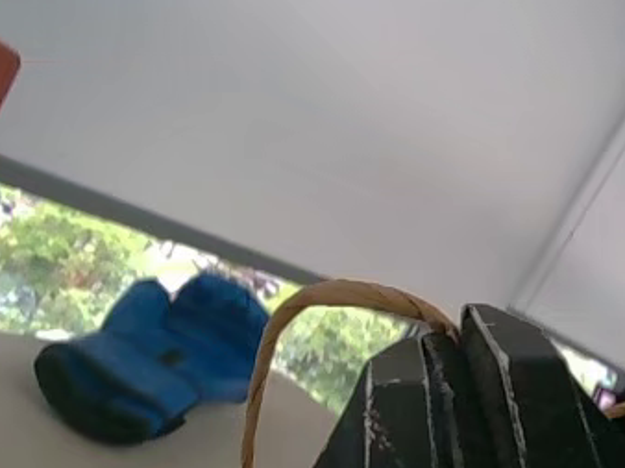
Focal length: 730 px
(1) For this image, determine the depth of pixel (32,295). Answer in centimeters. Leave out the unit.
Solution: 109.6
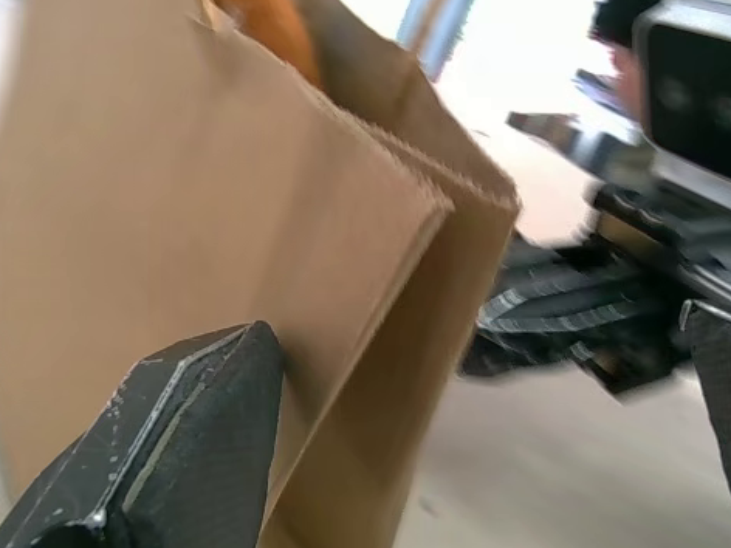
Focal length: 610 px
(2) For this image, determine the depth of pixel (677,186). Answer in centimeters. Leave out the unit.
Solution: 17.0
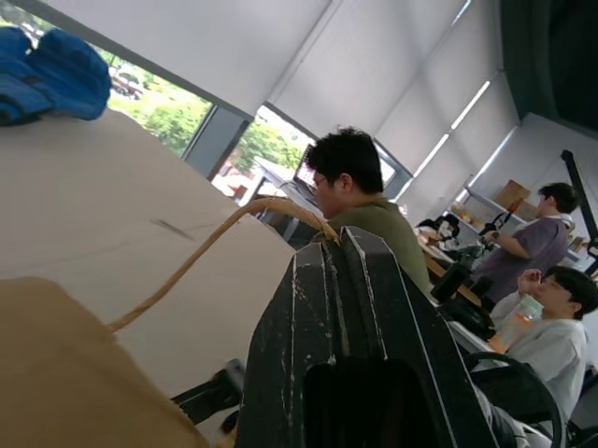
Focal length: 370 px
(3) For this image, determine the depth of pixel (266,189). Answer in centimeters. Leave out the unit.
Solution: 196.8
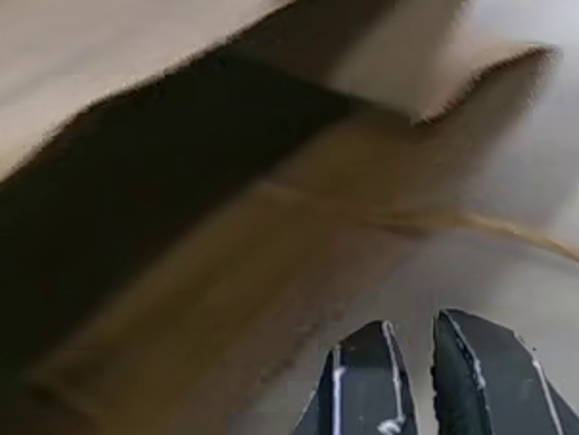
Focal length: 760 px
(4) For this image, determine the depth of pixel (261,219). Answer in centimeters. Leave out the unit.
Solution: 18.0
